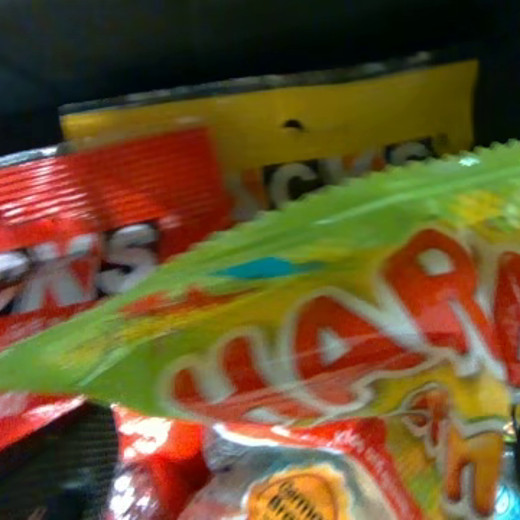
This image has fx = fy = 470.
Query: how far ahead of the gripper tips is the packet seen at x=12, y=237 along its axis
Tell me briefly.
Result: Around 3.7 cm to go.
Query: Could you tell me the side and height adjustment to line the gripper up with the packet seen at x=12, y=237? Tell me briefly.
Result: About 7.5 cm to the left and 2.6 cm up.
